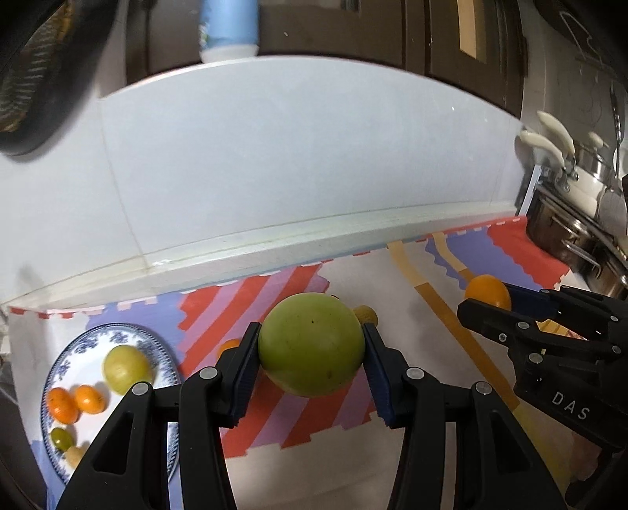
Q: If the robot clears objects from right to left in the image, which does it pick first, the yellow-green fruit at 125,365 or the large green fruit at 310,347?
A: the large green fruit
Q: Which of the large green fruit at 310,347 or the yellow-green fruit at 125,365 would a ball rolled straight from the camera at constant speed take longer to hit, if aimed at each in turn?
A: the yellow-green fruit
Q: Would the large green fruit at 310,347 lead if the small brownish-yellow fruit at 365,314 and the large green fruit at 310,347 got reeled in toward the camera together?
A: yes
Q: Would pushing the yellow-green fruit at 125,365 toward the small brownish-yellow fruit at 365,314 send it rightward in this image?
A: yes
